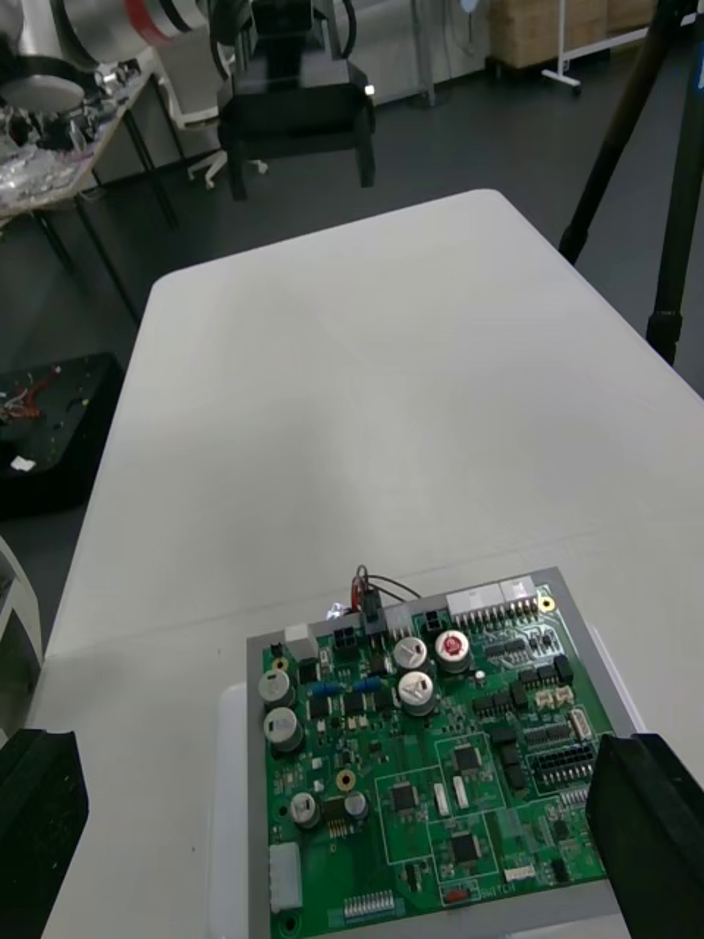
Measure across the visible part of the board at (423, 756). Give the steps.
Actual size ≈ 17.0 cm
Edges: (268, 787), (608, 721)
Size in pixels = sqrt((608 - 268)^2 + (787 - 721)^2) = 346 px
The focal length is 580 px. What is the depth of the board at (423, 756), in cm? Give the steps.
Distance from the camera = focal length * actual size / size in pixels = 580 * 17.0 / 346 = 28.5 cm
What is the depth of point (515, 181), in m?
3.03
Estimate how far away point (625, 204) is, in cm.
267.6
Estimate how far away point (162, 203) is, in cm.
366.8
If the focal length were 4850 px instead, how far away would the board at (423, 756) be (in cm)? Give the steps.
Distance from the camera = focal length * actual size / size in pixels = 4850 * 17.0 / 346 = 238.3 cm
